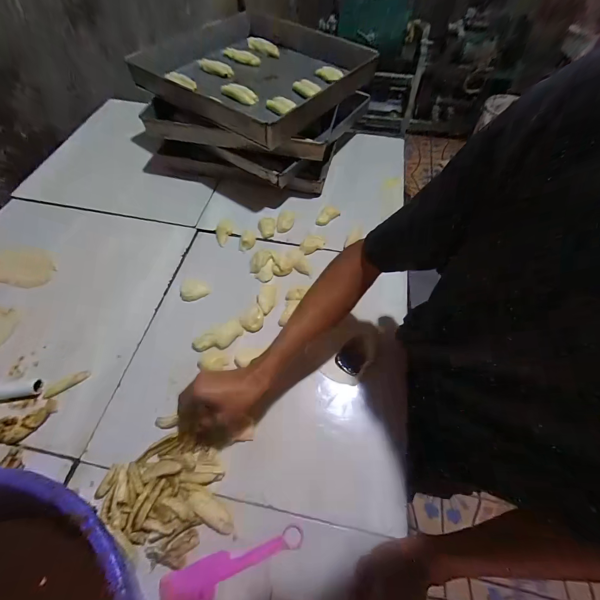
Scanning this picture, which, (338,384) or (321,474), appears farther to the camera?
(338,384)

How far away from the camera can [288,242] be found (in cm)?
69.0

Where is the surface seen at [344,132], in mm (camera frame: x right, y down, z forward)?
(128, -485, 835)

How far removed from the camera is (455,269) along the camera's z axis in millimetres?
393

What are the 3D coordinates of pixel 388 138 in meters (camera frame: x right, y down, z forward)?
(0.293, -0.533, 0.952)

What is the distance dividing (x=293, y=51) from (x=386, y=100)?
319 millimetres

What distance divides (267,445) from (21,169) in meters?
1.204

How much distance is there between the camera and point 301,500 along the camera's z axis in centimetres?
41.9

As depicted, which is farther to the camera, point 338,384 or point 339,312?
point 338,384

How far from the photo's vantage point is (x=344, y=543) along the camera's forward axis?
389mm

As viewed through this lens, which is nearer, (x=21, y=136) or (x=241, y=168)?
(x=241, y=168)

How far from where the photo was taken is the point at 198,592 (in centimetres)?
36.5

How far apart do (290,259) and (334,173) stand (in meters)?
0.476

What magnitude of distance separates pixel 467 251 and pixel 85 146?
1038mm

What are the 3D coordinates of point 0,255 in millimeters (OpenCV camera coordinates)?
(-663, -98, 637)

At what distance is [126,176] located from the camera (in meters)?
0.850

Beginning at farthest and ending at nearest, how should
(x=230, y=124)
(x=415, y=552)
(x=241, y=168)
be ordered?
(x=241, y=168)
(x=230, y=124)
(x=415, y=552)

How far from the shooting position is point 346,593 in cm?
35.4

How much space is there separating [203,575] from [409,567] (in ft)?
0.869

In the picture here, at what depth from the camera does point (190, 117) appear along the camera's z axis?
665 mm

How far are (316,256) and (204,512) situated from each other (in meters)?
0.499

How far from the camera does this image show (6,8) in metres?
0.618

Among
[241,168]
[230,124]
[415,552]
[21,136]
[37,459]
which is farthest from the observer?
[21,136]
